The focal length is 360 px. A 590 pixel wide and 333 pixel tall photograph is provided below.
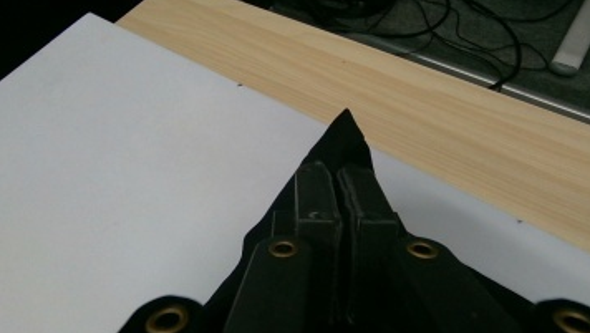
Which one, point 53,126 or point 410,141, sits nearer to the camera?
point 410,141

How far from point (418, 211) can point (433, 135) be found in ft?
0.235

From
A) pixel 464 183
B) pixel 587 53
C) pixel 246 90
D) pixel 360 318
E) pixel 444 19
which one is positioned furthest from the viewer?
pixel 444 19

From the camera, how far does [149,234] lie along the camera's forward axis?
0.217 meters

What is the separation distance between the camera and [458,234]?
0.618 feet

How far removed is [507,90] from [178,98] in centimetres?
105.3

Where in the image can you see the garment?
(347, 131)

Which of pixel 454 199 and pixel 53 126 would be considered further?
pixel 53 126

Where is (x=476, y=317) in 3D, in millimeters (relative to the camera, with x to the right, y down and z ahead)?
(26, 22, 52)

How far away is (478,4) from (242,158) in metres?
1.317

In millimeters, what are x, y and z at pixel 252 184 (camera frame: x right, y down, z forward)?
(-26, 11, 223)

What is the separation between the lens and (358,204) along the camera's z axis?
0.269ft

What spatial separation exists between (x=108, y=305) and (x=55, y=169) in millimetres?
115

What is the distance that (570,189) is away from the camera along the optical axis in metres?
0.213

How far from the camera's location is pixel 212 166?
0.235 metres

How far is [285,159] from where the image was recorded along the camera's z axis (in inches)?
9.00

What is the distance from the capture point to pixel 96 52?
315 mm

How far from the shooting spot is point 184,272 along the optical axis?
7.93 inches
